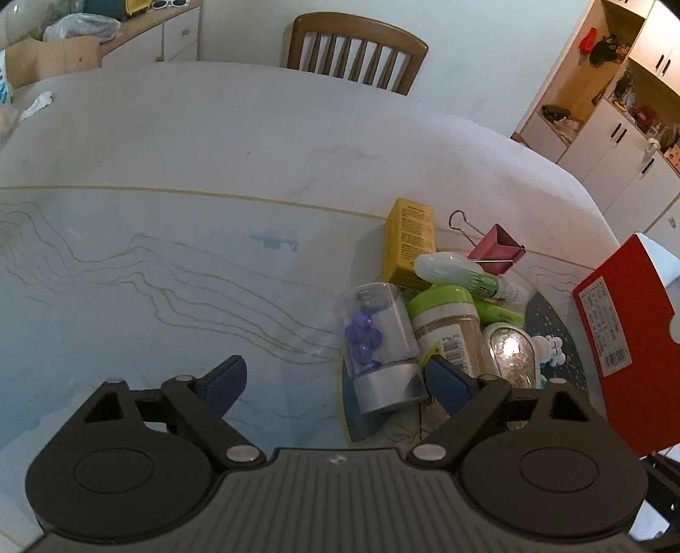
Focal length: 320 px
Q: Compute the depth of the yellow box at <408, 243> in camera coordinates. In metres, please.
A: Around 0.219 metres
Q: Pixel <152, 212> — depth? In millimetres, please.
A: Around 215 millimetres
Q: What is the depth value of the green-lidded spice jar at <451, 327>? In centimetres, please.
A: Around 17.5 centimetres
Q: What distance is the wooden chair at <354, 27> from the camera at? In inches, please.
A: Around 30.0 inches
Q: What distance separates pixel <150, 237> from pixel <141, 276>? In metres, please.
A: Around 0.034 metres
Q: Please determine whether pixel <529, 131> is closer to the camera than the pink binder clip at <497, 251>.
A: No
